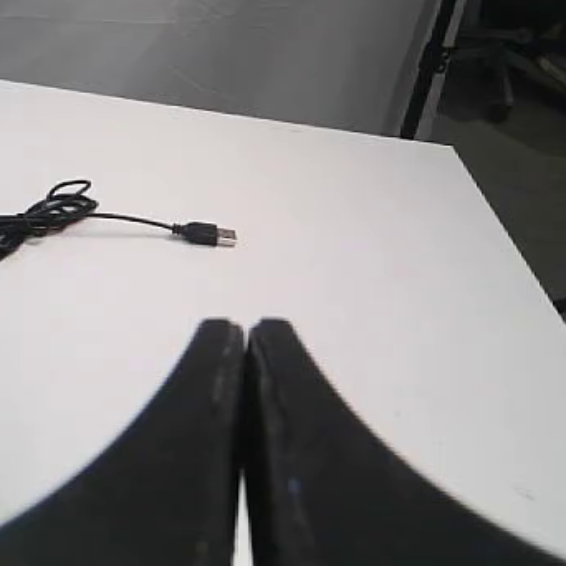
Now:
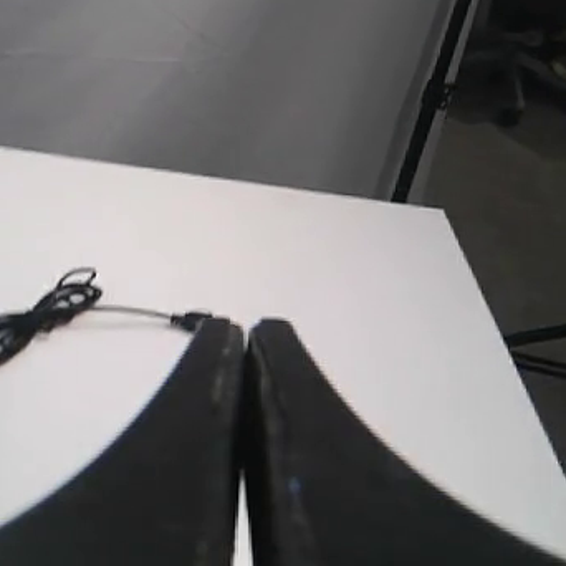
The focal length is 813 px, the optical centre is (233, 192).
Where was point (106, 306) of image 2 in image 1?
[103, 214]
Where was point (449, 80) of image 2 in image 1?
[447, 43]
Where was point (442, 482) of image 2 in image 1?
[467, 382]
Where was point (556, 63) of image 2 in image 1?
[543, 59]
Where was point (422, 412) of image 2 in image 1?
[441, 319]
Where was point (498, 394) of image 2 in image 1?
[520, 305]
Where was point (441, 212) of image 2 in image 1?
[451, 150]
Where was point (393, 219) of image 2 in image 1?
[398, 150]
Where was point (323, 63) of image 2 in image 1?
[317, 26]
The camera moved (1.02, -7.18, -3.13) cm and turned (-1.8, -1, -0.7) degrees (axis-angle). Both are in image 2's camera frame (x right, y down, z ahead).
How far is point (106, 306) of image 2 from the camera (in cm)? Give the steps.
Match in image 1: (103, 214)
Lens distortion: small
Without the rotation = (103, 214) rotated by (1.8, 1, 0.7) degrees = (117, 187)
Shift in y = 187 - 306 = -119 px
Pixels from centre = 187 - 192 = -5 px
Depth = (focal length × move down - pixels from centre × move ahead) / shift = (813 × (-7.18) - (-5) × (-3.13)) / (-119) = (-5837.34 - 15.65) / (-119) = -5852.99 / (-119) = 49.2 cm
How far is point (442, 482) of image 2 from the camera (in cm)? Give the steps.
Match in image 1: (467, 382)
Lens distortion: small
Without the rotation = (467, 382) rotated by (1.8, 1, 0.7) degrees = (479, 359)
Shift in y = 359 - 482 = -123 px
Pixels from centre = 359 - 192 = 167 px
Depth = (focal length × move down - pixels from centre × move ahead) / shift = (813 × (-7.18) - 167 × (-3.13)) / (-123) = (-5837.34 - (-522.71)) / (-123) = -5314.63 / (-123) = 43.2 cm
